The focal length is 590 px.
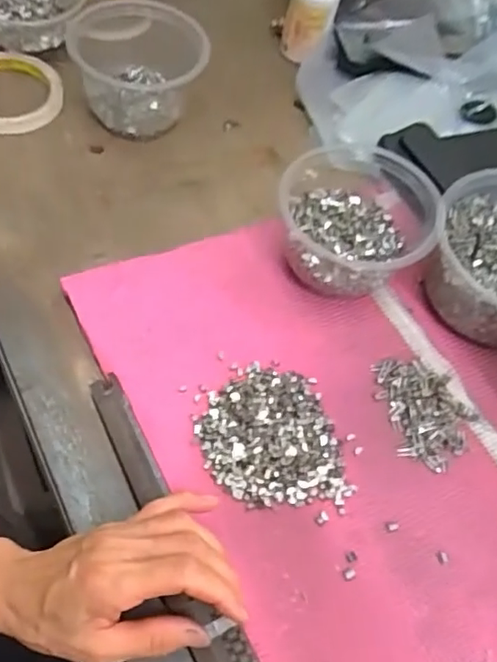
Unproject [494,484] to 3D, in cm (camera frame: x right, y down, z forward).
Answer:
(16.6, 10.7, 41.0)

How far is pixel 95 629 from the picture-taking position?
0.923 feet

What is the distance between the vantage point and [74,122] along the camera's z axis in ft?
1.779

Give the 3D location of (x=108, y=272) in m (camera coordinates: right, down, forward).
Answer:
(-0.107, -0.042, 0.450)

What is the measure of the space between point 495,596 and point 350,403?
6.06 inches

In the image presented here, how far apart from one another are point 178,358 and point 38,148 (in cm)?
24.6

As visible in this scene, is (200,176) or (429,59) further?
(429,59)

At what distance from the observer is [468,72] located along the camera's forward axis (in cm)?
65.2

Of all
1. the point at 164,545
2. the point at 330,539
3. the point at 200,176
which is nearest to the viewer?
the point at 164,545

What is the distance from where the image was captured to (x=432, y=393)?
17.20 inches

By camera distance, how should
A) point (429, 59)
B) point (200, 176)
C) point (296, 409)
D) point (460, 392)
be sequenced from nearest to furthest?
point (296, 409)
point (460, 392)
point (200, 176)
point (429, 59)

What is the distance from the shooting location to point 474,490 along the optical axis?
404 mm

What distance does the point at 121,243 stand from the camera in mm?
491

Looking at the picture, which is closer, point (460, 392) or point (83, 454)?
point (83, 454)

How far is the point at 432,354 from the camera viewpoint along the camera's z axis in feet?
1.523

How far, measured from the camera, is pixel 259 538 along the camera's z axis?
13.99 inches

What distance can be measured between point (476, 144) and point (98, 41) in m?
0.365

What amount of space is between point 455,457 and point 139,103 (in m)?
0.400

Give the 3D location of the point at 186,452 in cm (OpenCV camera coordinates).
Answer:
(-4.1, 8.1, 37.8)

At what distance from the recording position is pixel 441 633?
0.344 meters

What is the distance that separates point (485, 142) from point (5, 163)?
434mm

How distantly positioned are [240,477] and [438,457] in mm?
141

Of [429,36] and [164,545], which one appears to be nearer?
[164,545]
